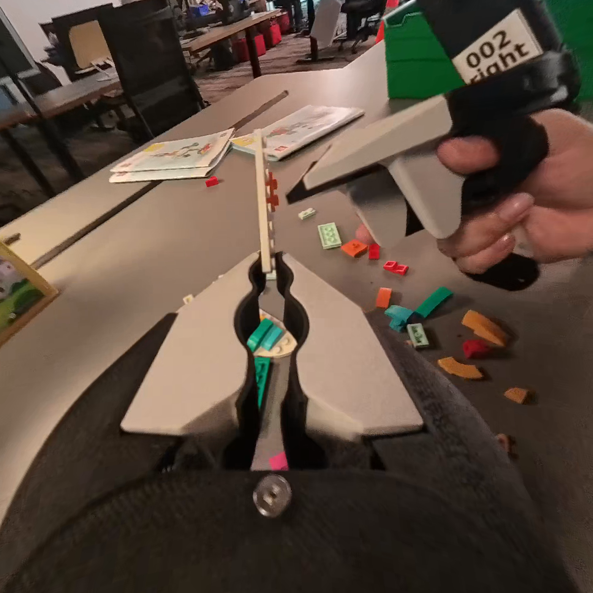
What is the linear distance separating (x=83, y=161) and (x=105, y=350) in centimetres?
372.0

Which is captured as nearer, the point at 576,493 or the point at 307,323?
the point at 307,323

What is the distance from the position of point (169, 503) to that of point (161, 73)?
235.2 cm

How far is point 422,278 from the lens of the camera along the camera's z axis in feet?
0.770

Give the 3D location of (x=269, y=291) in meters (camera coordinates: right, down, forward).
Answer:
(-0.024, -0.004, 0.250)

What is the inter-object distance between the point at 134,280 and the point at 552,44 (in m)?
0.341

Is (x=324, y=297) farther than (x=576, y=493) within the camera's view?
No

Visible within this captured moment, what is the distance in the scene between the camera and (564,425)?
161mm

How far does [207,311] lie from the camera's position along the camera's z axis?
95 millimetres

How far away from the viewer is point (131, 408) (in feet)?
0.216

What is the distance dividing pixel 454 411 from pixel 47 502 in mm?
80

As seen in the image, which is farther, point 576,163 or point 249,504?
point 576,163

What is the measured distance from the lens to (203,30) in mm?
2685

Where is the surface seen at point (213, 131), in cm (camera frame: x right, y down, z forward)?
(-15.2, -29.7, 53.0)

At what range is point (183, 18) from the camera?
443.4 cm

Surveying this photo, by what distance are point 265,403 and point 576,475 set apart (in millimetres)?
149

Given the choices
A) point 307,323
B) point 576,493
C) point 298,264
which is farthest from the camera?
point 576,493

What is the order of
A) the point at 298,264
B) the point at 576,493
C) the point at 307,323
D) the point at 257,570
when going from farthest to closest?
the point at 576,493 → the point at 298,264 → the point at 307,323 → the point at 257,570

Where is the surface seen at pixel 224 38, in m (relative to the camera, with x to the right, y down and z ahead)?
(-0.616, -2.154, 2.440)

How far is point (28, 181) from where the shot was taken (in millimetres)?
2788

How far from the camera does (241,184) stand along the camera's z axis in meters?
0.383

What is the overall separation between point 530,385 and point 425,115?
0.489 feet

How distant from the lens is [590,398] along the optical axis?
16.7 centimetres
